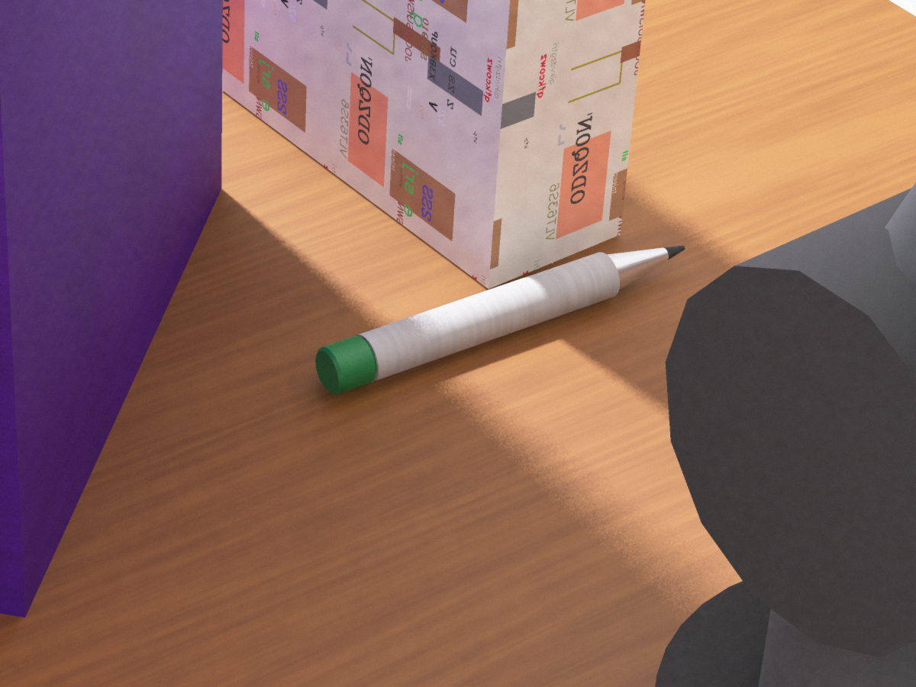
Camera distance of point (425, 328)? Use centimeters. Roughly is fine. Digits only. Answer: 88
Depth to the marker seen at (482, 317), please. Use centimeters. Roughly is fine. Digits only. Answer: 89
What's the distance from my viewpoint to point (724, 420)? Use centimeters. Roughly is fine. Digits only. Answer: 65
From this vantage point, how far off is point (646, 84)? Use centimeters. Roughly is fine. Digits only. Answer: 104
Which is nearer in depth, point (838, 403) or point (281, 661)? Answer: point (838, 403)
